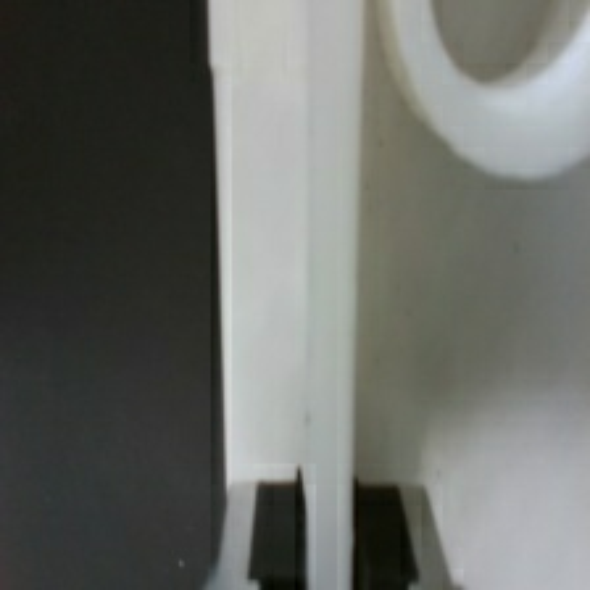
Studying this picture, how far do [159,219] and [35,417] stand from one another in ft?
0.236

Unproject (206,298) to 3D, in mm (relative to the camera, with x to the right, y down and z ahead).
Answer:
(-28, 1, 124)

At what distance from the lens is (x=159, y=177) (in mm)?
122

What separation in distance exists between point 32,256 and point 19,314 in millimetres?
15

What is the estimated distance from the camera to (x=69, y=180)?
0.131 meters

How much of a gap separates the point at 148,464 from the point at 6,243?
6.5 cm

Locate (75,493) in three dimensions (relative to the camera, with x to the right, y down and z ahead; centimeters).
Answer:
(-8.2, 4.2, 15.2)

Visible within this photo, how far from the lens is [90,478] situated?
0.489 ft

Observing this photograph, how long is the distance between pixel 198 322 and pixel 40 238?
0.058 meters

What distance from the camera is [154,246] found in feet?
0.414

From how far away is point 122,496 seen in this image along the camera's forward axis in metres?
0.146

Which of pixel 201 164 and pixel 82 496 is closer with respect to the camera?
pixel 201 164

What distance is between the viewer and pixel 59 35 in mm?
124

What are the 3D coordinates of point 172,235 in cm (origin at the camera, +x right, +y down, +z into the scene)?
(-3.8, -0.9, 12.4)

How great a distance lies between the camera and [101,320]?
0.137 meters

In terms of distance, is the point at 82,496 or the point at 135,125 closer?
the point at 135,125

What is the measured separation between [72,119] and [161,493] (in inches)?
2.87

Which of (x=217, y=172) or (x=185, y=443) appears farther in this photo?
(x=185, y=443)

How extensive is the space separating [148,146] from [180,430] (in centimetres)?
5.1

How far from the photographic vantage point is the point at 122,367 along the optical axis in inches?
5.40

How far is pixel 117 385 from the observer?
0.456ft
